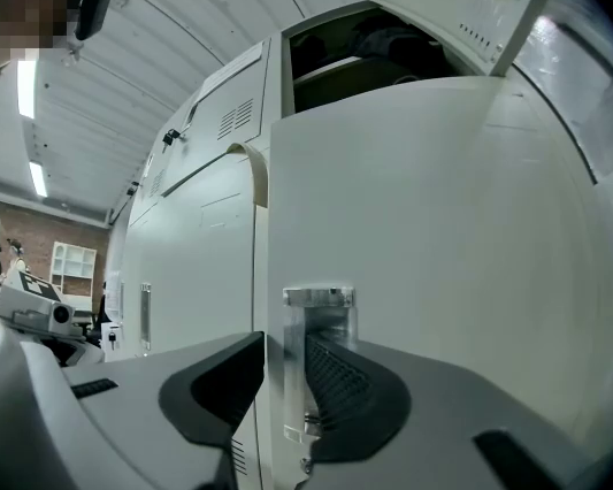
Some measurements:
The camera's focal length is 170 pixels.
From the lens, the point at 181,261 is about 19.4 cm away.
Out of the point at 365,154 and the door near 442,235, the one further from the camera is the point at 365,154.
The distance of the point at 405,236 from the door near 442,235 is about 2.8 cm.
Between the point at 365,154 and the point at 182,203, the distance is 26.0 cm.
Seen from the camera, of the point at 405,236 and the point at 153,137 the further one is the point at 153,137.
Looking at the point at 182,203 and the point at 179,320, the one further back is the point at 182,203.
